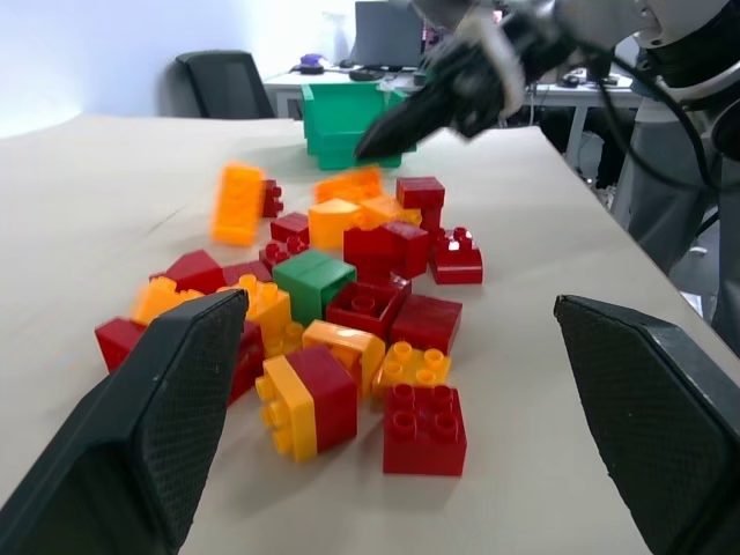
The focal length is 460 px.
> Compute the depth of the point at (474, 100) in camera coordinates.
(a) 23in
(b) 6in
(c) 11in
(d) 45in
c
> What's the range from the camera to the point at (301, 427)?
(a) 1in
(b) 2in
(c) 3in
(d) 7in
d
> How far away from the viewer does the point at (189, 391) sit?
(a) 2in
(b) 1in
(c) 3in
c
